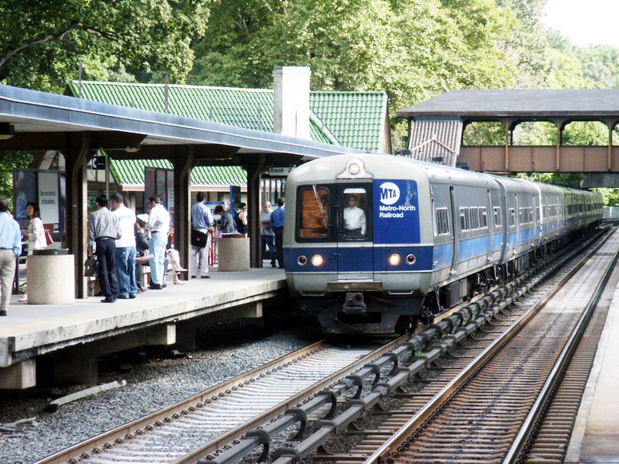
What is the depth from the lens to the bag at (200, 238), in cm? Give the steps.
Edge pixels: (199, 230), (199, 247)
Physical size across the line of sight ≈ 38.0 cm
Size in pixels = 247 − 230 = 17 px
Focal length ≈ 2430 px
Depth = focal length × physical size / size in pixels = 2430 × 38.0 / 17 = 5431.8 cm
